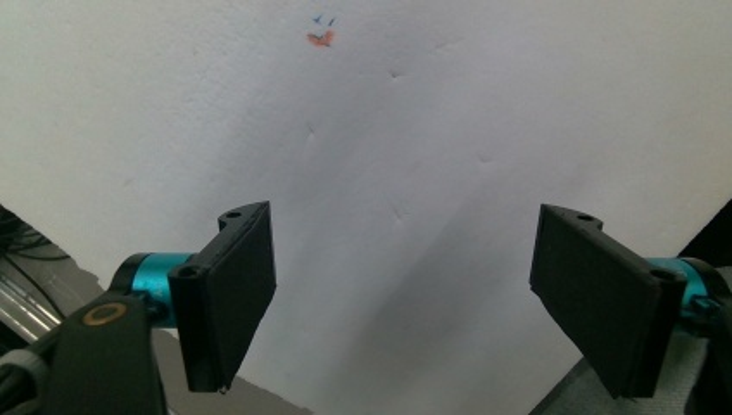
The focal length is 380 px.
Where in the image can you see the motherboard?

I can't tell, because I don't see any motherboard.

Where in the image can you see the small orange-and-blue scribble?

320,33

